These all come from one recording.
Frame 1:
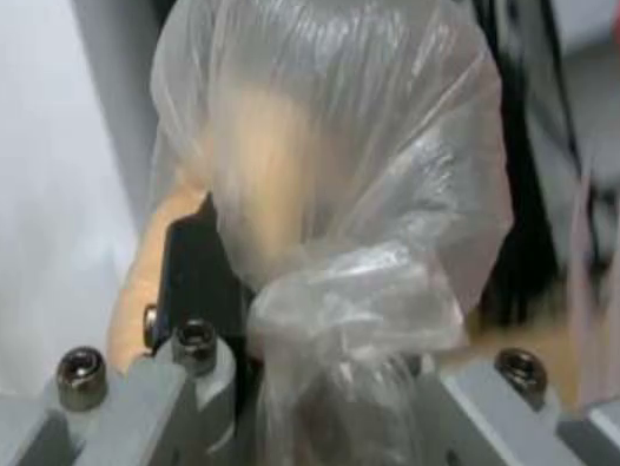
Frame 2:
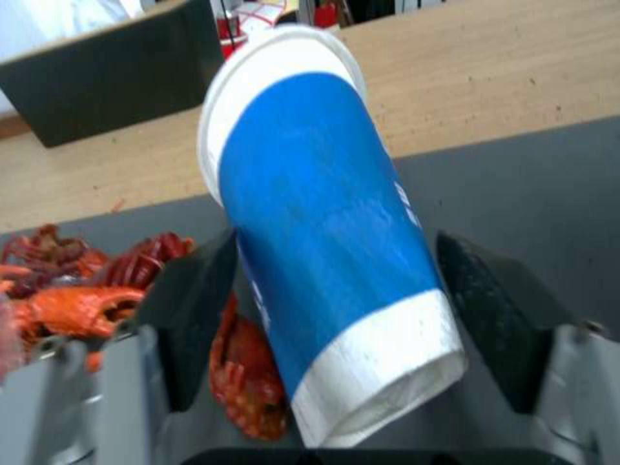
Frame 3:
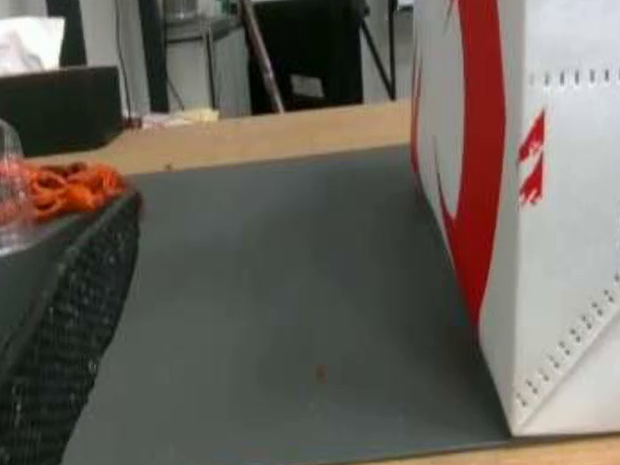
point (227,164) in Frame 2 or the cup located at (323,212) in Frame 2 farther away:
Point (227,164) in Frame 2
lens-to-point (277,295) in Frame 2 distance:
108 mm
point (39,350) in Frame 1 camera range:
921 mm
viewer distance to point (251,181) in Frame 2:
121 mm
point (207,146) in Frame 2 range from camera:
147 mm
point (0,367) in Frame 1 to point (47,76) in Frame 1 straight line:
411 mm
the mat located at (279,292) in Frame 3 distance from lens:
348 mm
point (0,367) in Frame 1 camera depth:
945 mm
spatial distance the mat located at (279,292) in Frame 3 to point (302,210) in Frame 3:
125 mm
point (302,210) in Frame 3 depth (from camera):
466 mm
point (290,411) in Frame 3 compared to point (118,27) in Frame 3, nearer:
Point (290,411) in Frame 3
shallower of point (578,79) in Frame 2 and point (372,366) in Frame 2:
Point (372,366) in Frame 2
